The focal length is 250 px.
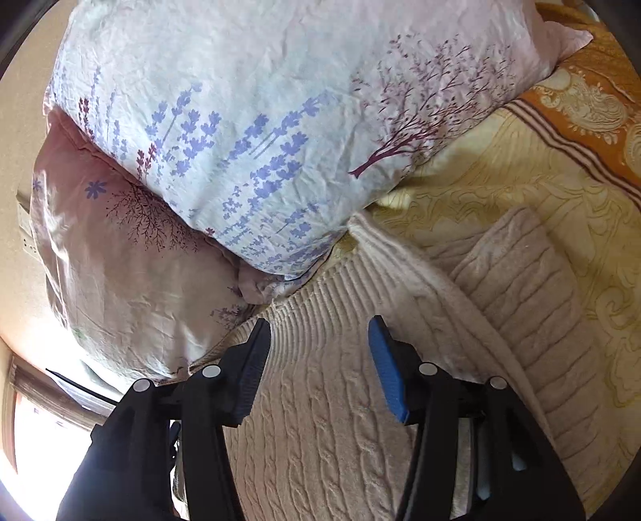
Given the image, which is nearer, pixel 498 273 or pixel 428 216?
pixel 498 273

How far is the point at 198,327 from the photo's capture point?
0.235 meters

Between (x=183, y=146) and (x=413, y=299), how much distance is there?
0.522ft

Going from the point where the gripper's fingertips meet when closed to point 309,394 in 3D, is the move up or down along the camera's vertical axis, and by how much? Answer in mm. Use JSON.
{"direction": "down", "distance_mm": 45}

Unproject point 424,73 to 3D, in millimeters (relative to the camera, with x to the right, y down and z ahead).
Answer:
(53, -95, 91)

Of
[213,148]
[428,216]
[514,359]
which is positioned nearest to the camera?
[514,359]

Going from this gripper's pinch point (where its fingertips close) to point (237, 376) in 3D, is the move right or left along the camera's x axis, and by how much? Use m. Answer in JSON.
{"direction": "left", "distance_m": 0.030}

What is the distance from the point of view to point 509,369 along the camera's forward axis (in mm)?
62

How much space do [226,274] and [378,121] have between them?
0.205 meters

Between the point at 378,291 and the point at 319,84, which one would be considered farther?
the point at 378,291

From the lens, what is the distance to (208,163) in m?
0.135

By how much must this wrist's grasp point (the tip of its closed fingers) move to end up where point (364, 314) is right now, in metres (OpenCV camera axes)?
(0.025, -0.005, 0.009)

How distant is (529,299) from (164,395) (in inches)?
5.42

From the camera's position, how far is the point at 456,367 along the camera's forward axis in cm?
8.0

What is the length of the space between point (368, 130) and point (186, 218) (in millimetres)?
156

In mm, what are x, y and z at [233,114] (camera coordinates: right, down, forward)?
(-46, -77, 109)

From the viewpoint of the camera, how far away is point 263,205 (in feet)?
0.533

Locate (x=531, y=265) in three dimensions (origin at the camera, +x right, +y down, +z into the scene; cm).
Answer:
(8.2, 0.3, 6.9)

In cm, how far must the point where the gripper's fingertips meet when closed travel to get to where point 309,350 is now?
3.9

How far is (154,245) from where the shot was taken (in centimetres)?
19.7

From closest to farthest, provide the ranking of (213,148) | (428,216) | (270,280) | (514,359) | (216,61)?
1. (514,359)
2. (216,61)
3. (213,148)
4. (428,216)
5. (270,280)

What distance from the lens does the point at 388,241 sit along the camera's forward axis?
5.53 inches

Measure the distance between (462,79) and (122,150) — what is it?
0.240m

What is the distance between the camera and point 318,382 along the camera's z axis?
0.438 feet

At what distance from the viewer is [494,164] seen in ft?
0.376

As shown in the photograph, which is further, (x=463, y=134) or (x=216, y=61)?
(x=463, y=134)

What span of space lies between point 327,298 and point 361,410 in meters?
0.085
